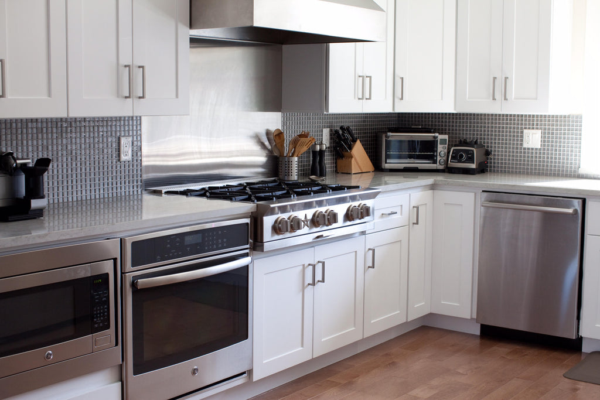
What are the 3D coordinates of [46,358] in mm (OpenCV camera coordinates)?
(-815, 511, 2244)

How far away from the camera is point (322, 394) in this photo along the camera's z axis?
3238 mm

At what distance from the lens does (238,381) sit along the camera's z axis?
9.82 ft

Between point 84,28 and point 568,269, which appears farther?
point 568,269

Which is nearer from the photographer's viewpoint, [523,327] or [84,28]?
[84,28]

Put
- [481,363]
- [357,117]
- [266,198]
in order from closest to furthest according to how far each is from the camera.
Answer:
[266,198], [481,363], [357,117]

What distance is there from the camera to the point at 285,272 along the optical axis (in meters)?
3.11

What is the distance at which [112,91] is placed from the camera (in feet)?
8.80

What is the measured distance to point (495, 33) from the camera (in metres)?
4.15

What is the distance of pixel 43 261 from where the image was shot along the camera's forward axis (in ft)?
7.19

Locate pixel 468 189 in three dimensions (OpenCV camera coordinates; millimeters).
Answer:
(969, -61, 4012)

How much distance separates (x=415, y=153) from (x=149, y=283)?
2.47 metres

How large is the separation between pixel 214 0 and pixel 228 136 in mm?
906

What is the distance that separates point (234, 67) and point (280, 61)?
0.39m

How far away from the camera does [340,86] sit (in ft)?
12.6

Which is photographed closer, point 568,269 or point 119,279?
point 119,279

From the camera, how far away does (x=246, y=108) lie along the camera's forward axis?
3773 millimetres

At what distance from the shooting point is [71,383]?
2359 mm

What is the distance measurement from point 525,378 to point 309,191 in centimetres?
144

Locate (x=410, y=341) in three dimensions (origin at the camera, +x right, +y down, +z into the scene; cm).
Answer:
(64, 82, 404)

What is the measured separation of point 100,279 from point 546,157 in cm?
307

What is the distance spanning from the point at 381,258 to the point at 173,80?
1512mm

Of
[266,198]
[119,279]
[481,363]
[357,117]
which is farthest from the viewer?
[357,117]
